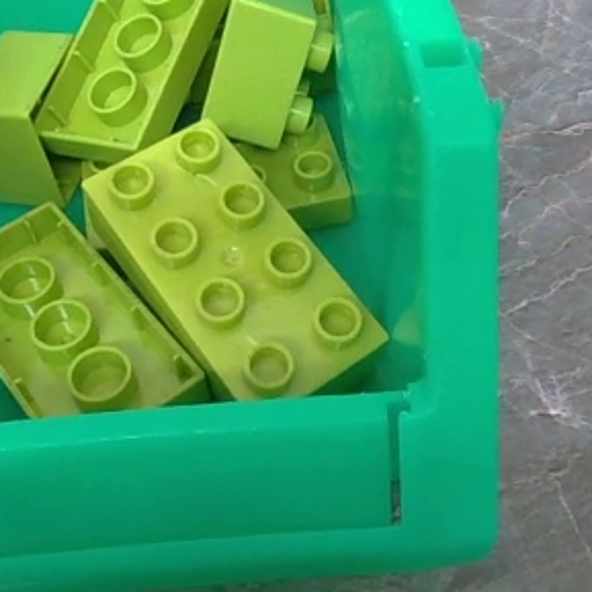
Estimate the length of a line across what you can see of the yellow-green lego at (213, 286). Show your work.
Physical span ≈ 3.3 cm
Edges: (166, 321), (297, 226)
Span in the image = √((297 - 166)² + (321 - 226)²) = 162 px
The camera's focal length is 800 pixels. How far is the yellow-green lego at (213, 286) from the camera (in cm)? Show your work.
Distance from the camera = focal length · physical span / span in the image = 800 · 3.3 / 162 = 16.3 cm
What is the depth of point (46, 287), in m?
0.171
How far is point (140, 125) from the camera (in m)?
0.185
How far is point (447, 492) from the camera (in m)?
0.118
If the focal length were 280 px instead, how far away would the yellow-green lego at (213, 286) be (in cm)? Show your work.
Distance from the camera = focal length · physical span / span in the image = 280 · 3.3 / 162 = 5.7 cm
